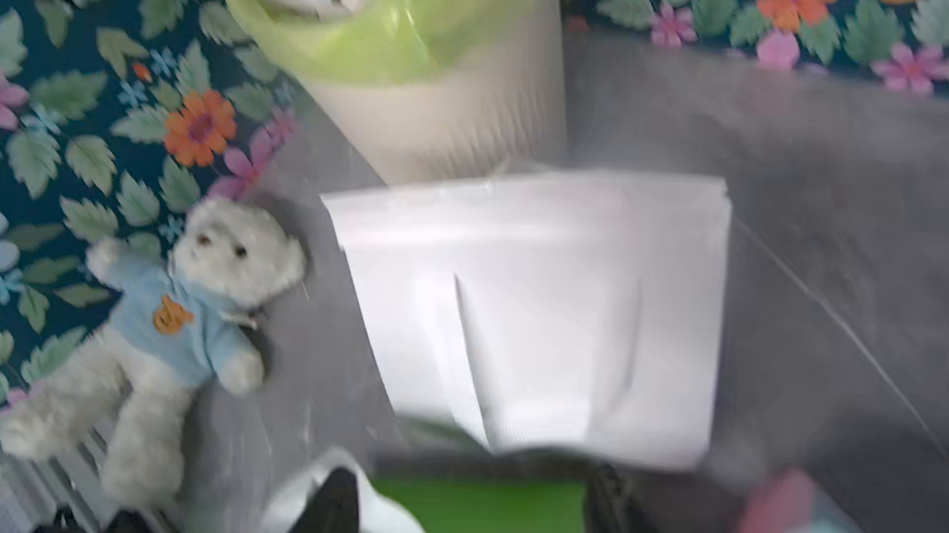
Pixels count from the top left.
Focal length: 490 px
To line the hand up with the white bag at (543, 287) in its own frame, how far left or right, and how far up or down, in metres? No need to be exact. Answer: It's 0.05 metres to the right and 0.08 metres down.
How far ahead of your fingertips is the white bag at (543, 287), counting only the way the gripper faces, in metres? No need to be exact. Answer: Something like 0.18 metres.
